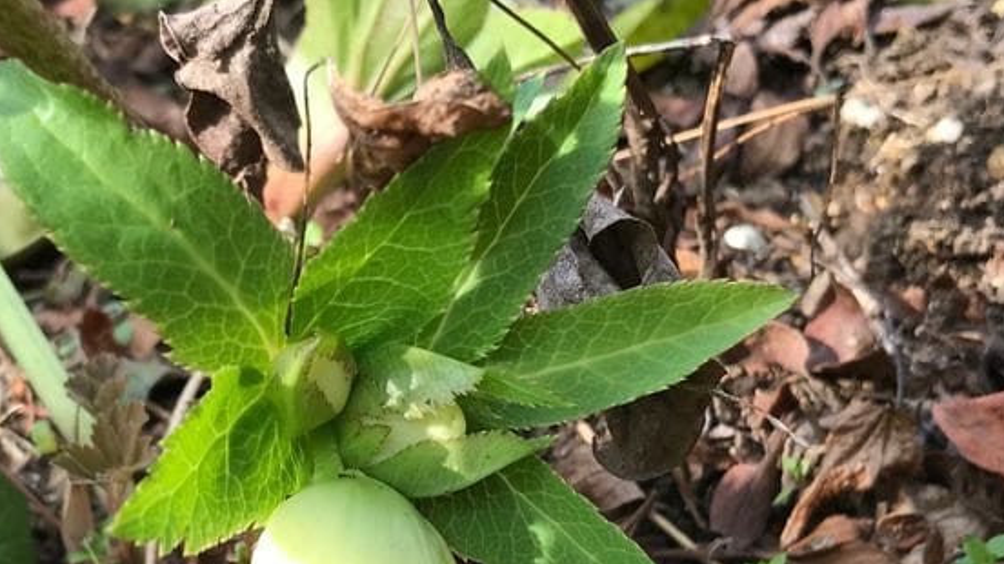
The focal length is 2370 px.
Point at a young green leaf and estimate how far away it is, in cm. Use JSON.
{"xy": [615, 348], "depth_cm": 23.4}
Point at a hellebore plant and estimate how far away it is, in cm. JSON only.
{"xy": [379, 388], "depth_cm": 23.7}
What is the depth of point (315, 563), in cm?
22.8
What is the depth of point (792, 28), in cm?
33.9
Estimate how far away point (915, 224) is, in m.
0.314
